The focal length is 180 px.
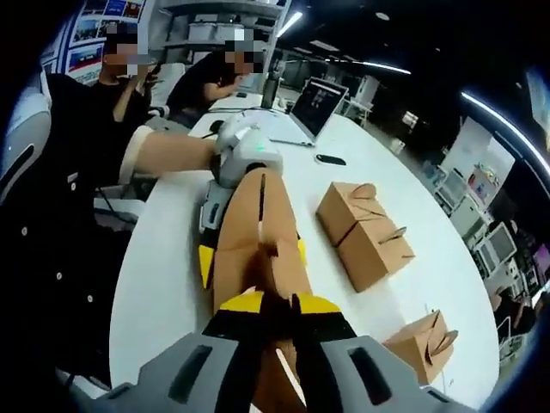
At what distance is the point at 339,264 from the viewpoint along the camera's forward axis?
302mm

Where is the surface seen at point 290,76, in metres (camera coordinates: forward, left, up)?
(4.703, -0.374, 4.196)

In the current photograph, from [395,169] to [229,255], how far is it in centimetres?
92.6

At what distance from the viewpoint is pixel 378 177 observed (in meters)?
0.633

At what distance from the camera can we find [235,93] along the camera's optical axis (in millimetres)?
1190

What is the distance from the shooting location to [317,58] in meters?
4.193

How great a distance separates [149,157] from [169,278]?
224mm

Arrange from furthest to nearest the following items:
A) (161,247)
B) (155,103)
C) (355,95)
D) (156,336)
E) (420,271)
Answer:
(355,95) → (155,103) → (420,271) → (161,247) → (156,336)

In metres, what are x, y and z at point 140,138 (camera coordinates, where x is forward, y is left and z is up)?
(0.255, 0.267, 0.133)

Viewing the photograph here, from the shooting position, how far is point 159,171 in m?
0.299

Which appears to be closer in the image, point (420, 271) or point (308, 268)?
point (308, 268)

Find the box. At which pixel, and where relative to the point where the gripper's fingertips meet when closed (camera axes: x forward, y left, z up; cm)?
[258, 232], offset (4.8, 3.2, 3.1)

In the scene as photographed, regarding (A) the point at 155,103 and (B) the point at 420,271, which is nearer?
(B) the point at 420,271

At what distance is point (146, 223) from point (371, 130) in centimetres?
576.6

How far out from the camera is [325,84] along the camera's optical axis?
61.6 centimetres

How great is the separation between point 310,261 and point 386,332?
0.638ft

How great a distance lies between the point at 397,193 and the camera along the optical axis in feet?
1.930

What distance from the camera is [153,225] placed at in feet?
0.855
